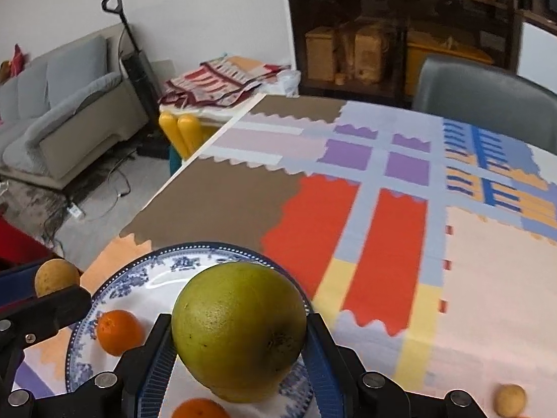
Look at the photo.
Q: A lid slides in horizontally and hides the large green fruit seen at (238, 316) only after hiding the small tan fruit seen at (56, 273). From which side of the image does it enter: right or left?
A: left
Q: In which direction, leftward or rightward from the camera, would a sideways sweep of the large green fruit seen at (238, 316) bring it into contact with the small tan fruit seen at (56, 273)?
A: leftward
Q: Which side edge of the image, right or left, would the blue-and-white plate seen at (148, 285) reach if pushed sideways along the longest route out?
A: right
